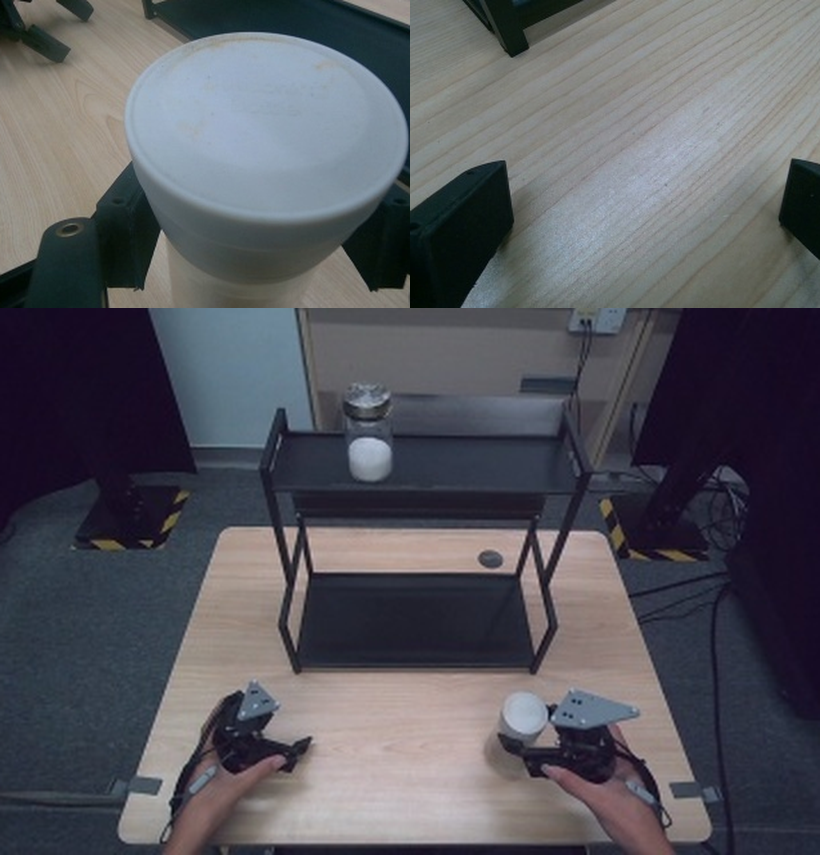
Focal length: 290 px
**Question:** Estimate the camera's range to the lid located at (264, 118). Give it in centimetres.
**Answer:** 6.1cm

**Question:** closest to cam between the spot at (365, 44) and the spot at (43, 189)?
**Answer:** the spot at (43, 189)

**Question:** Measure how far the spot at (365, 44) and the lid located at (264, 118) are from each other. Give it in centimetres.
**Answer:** 32.2cm

